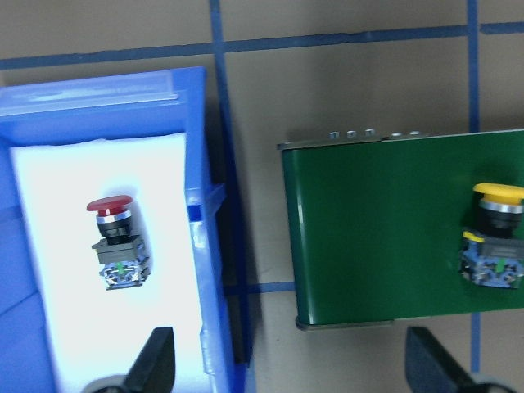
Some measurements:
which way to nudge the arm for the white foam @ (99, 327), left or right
Left.

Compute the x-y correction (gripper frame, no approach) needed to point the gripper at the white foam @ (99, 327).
Left: 0.172 m, down: 0.090 m.

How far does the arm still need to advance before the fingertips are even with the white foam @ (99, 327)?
Roughly 0.193 m.

